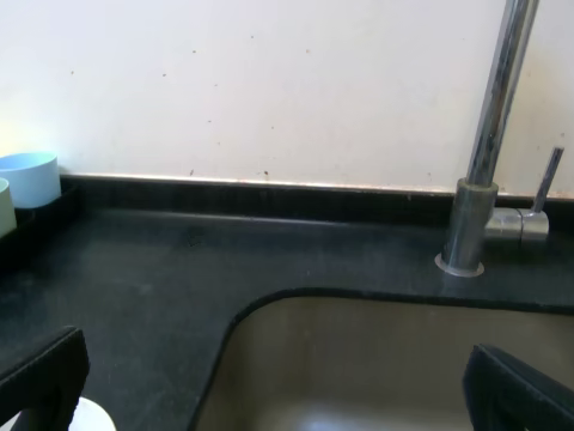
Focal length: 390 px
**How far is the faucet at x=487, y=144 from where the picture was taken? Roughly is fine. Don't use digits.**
thirty-seven centimetres

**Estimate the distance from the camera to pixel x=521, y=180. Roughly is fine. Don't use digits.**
forty-eight centimetres

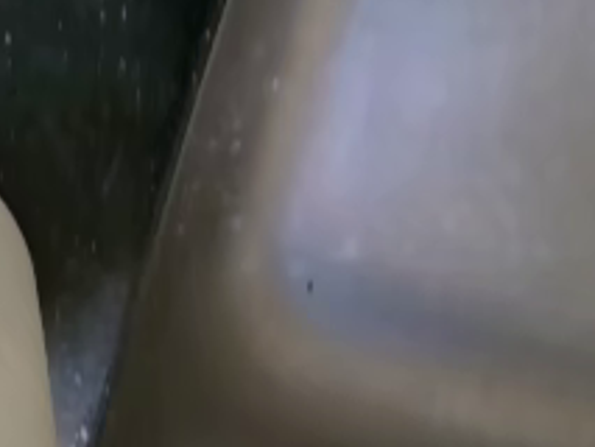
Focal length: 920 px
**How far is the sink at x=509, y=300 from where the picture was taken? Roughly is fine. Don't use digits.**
thirty-six centimetres

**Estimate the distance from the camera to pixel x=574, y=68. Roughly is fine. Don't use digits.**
thirty-three centimetres

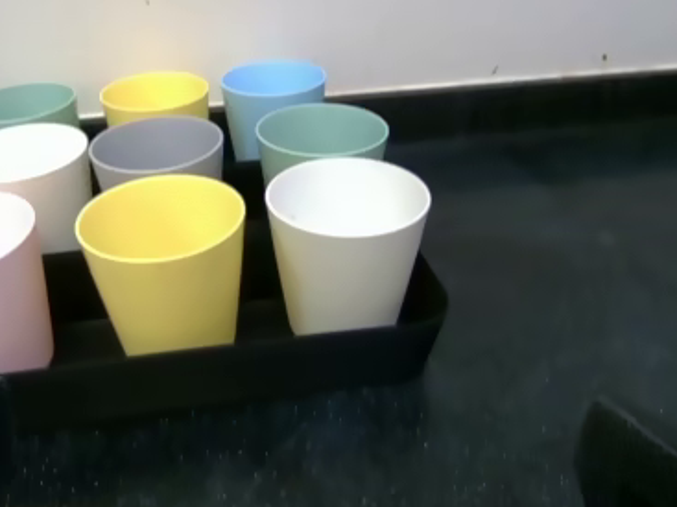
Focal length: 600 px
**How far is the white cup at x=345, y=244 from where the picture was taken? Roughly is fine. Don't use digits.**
twenty-five centimetres

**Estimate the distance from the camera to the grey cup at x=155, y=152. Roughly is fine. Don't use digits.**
thirty-six centimetres

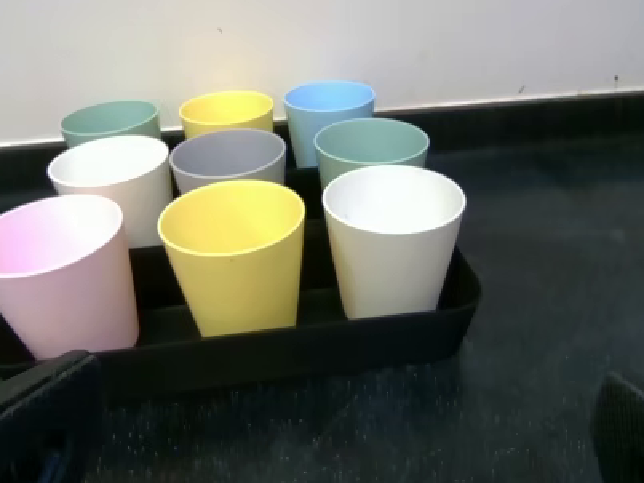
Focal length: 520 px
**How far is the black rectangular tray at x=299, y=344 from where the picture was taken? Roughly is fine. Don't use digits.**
twenty-six centimetres

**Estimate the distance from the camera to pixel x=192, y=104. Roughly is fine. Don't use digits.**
forty-two centimetres

